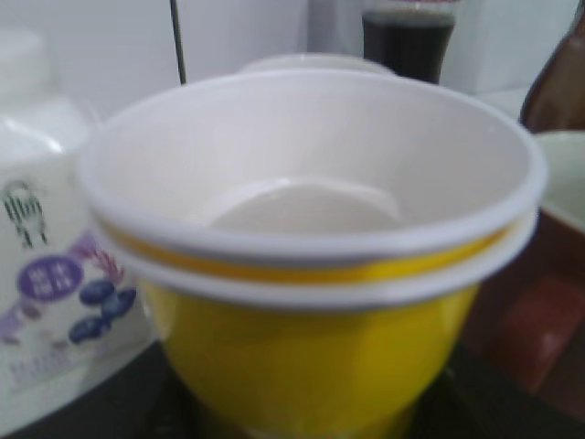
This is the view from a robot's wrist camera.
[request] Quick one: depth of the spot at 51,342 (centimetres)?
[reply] 16.4
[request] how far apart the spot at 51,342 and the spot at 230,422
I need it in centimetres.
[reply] 11.7
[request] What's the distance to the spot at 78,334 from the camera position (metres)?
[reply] 0.167
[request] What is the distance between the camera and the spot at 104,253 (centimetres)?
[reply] 15.8
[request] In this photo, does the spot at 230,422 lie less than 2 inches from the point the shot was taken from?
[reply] no
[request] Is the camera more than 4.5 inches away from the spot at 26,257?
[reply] yes
